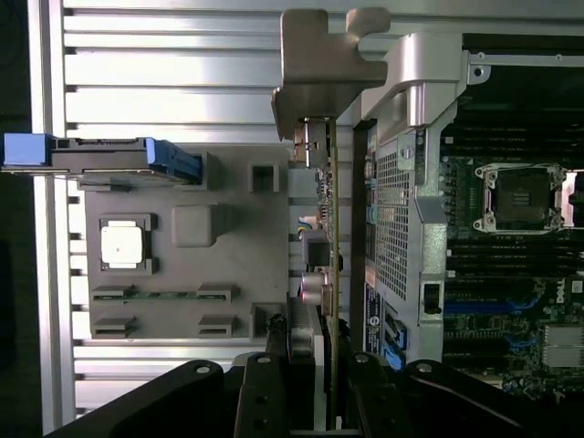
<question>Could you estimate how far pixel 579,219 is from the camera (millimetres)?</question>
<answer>378 millimetres</answer>
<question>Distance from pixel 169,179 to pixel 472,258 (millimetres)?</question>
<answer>313 millimetres</answer>
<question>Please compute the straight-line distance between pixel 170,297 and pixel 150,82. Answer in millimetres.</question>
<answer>231 millimetres</answer>
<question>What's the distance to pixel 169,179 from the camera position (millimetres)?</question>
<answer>293 millimetres</answer>
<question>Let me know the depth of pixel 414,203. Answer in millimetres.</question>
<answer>240 millimetres</answer>
